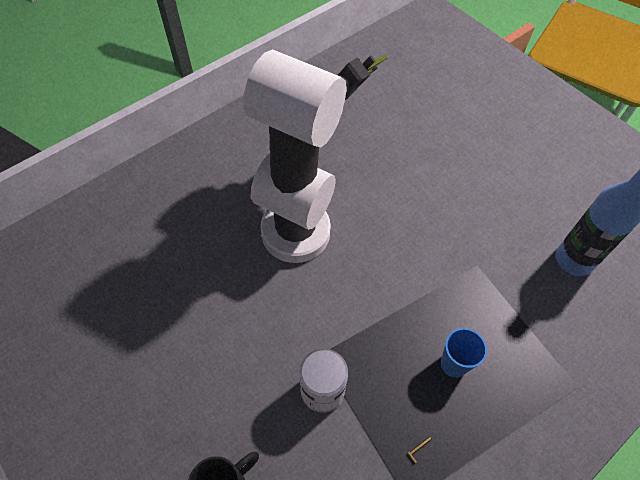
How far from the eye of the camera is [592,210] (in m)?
0.92

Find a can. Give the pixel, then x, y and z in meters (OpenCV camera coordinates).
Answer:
(323, 380), at (0.005, 0.211, 0.813)

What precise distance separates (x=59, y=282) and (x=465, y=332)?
0.74 meters

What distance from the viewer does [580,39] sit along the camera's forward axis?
2051 millimetres

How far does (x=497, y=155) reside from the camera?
3.872 ft

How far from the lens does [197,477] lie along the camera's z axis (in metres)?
0.79

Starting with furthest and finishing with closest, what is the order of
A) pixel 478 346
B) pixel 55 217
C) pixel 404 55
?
pixel 404 55 > pixel 55 217 > pixel 478 346

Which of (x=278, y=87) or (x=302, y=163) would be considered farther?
(x=302, y=163)

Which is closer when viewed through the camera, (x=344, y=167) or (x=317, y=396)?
(x=317, y=396)

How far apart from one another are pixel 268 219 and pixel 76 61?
2075mm

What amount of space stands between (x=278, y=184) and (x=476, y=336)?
0.41 metres

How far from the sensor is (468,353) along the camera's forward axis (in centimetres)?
92.3

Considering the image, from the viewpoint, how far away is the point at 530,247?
106.4cm

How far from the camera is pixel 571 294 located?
1013 millimetres

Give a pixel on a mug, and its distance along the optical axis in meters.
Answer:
(223, 469), 0.849 meters

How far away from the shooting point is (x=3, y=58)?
8.610ft

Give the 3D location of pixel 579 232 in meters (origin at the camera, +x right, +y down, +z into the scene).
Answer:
(0.459, -0.013, 0.959)

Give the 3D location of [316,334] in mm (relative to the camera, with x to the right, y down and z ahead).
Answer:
(-6, 169, 968)

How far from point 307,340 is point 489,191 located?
1.634 ft
